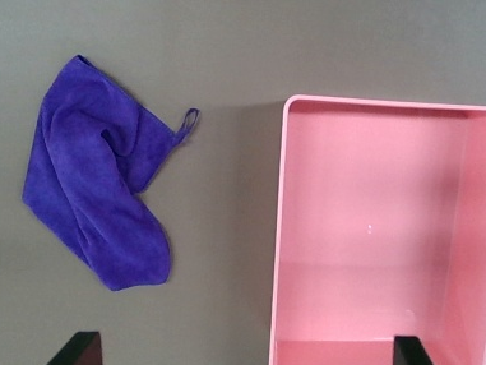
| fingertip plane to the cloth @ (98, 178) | 37.2 cm |
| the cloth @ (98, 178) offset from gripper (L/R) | 18.6 cm left |
